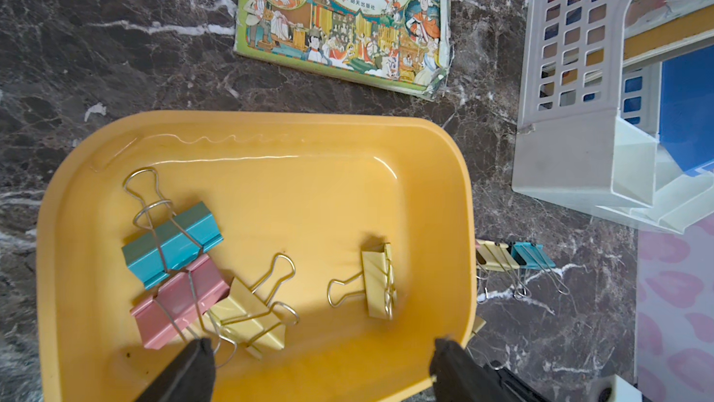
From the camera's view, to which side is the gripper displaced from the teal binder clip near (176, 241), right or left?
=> right
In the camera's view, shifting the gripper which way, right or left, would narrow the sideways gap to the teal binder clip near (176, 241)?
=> left
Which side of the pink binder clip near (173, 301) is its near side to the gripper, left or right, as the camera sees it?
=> right
